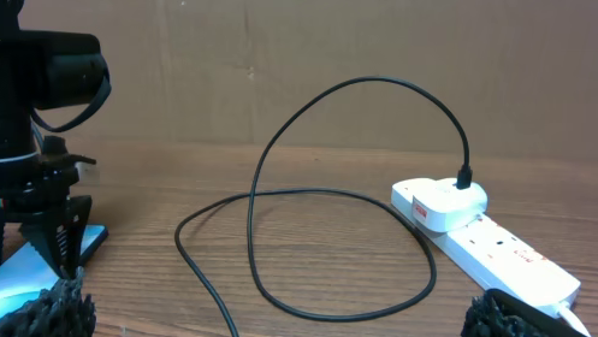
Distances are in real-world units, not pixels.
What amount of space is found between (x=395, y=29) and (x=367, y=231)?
29.3cm

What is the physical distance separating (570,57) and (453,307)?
1.327 feet

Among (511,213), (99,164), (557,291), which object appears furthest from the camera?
(99,164)

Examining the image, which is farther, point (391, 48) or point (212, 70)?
point (212, 70)

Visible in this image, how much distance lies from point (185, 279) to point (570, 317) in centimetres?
31.6

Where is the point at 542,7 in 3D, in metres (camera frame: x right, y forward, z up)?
(0.313, 0.504, 0.207)

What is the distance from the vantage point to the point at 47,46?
0.305 meters

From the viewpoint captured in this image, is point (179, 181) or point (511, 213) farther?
point (179, 181)

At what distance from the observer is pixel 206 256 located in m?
0.389

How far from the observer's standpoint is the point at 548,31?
0.516 metres

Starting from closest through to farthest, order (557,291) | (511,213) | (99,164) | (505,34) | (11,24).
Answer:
(11,24)
(557,291)
(511,213)
(505,34)
(99,164)

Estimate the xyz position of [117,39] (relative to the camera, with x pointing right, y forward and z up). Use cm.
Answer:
(-29.0, 60.9, 20.6)

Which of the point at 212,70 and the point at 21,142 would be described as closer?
the point at 21,142

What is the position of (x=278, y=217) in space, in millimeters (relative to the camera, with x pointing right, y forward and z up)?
(-24, 453, -56)

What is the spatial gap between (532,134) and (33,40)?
61.7 cm

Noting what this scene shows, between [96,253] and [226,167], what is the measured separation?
220 mm

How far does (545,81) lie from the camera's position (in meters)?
0.542

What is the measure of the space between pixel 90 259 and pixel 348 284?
0.842ft

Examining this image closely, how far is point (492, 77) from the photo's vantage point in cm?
55.0

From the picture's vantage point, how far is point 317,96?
597 mm

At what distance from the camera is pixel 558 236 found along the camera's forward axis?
412mm

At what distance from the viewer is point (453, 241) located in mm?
373

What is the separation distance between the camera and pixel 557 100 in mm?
549
